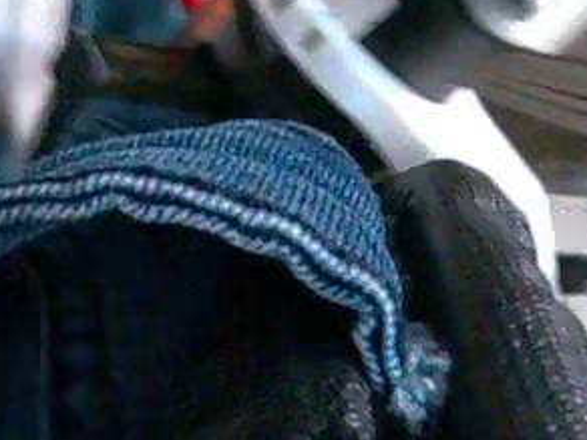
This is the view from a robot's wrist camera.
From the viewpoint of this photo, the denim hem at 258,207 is 6.4 centimetres away.
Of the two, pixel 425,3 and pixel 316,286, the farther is pixel 425,3.
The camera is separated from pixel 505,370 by 6.1 centimetres.
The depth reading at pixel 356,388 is 6.3 centimetres.
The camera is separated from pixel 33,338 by 9.5 centimetres.
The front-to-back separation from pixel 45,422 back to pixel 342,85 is 4.9 centimetres.
